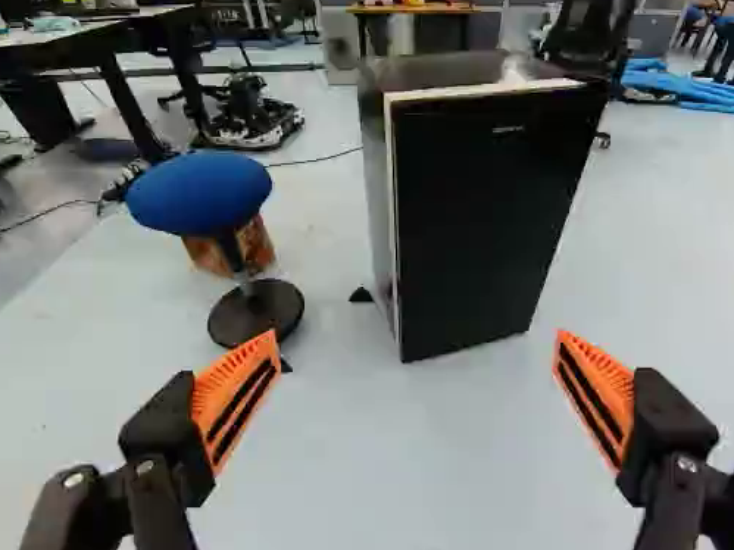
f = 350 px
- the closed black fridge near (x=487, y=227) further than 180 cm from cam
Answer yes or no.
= no
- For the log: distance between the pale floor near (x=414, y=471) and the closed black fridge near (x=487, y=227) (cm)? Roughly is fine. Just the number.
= 63
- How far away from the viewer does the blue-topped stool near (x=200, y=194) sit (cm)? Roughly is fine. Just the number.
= 84
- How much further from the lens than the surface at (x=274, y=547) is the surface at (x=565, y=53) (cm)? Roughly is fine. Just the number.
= 108
